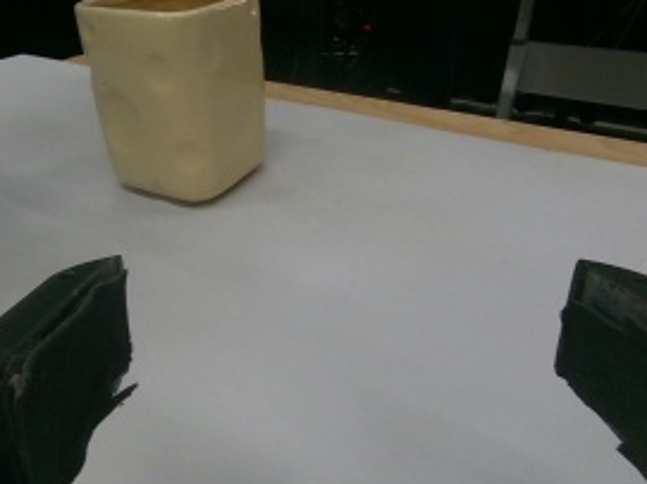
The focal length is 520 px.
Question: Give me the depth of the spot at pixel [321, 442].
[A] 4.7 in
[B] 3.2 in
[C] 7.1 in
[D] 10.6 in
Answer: [C]

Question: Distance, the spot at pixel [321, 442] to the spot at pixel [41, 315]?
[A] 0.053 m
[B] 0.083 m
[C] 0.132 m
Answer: [C]

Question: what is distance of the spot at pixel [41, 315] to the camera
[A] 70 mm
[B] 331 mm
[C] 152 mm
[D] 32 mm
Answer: [A]

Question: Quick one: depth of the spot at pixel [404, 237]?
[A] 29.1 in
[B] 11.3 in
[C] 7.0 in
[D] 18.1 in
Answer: [B]

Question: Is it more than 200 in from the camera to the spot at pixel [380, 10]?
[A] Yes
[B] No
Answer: [B]

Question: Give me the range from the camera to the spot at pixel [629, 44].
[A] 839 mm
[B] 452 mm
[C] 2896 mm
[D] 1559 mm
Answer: [D]

